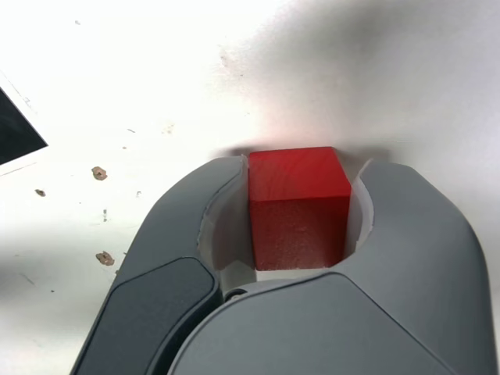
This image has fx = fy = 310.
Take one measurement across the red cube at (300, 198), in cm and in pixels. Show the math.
Physical span: about 5.4 cm
Endpoints: (298, 149), (303, 268)
Span in pixels = sqrt((303 - 298)^2 + (268 - 149)^2) = 119 px
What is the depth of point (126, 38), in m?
0.12
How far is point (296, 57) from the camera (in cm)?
12.2
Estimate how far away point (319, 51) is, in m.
0.12
